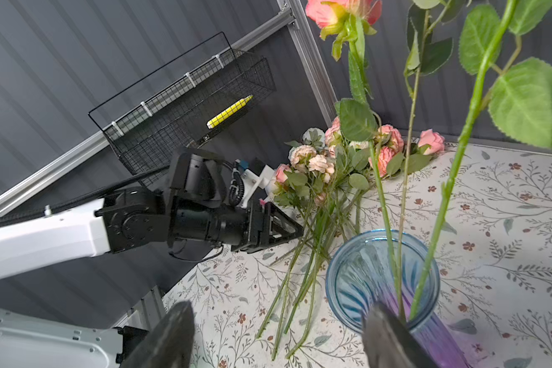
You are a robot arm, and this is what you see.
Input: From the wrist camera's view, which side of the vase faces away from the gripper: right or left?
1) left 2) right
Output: 2)
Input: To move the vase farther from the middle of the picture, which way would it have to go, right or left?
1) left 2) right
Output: 2)
